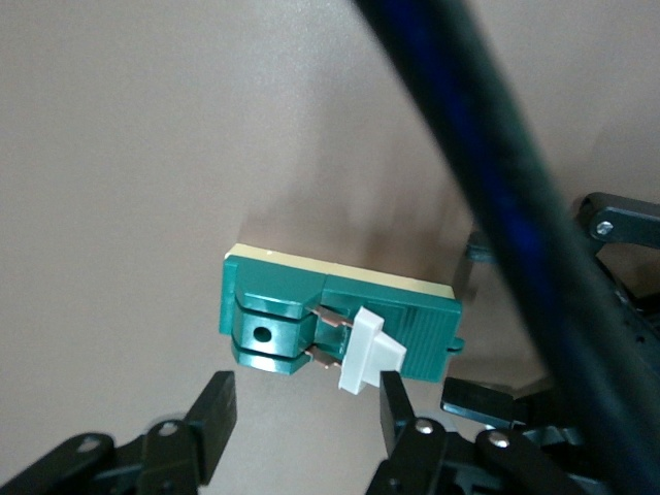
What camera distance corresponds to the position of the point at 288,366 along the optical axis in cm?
18.6

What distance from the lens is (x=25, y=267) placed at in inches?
9.49

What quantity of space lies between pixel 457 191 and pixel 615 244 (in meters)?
0.08

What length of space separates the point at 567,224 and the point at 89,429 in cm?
33.1

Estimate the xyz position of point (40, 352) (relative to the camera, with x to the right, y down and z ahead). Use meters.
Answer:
(-0.195, 0.069, 0.263)

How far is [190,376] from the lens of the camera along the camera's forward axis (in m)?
0.26

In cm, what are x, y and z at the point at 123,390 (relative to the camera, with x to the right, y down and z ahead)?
(-14.1, 9.5, 26.7)

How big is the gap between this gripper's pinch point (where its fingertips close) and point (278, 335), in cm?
3.0

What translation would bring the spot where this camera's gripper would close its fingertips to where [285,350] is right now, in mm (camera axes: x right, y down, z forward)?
(-11, -13, 19)

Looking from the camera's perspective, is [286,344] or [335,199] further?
[335,199]

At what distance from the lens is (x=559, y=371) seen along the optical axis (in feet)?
0.58

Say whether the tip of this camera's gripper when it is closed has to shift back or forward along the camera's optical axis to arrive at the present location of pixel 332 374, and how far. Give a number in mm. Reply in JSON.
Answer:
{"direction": "forward", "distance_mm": 78}

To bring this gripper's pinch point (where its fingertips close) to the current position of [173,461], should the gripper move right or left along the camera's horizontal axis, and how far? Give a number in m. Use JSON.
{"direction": "left", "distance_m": 0.028}

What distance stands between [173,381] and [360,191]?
0.17m

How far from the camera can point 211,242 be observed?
220 mm

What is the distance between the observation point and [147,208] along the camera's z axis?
0.22 m

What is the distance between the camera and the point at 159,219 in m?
0.22

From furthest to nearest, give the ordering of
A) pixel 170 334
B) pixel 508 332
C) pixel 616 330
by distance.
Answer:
pixel 170 334 → pixel 508 332 → pixel 616 330

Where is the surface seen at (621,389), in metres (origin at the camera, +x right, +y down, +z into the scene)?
(0.118, 0.057, 0.162)

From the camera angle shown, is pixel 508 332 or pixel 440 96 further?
pixel 508 332

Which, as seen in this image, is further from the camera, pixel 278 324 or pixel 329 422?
pixel 329 422

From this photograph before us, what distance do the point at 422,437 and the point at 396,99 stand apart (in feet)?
0.47

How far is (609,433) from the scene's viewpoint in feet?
0.54

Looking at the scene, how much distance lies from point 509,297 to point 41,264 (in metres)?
0.27

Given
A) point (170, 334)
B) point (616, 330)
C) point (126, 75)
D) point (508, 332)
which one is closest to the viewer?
point (616, 330)

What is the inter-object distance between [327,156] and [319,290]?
0.215 feet

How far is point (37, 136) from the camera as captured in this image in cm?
21.0
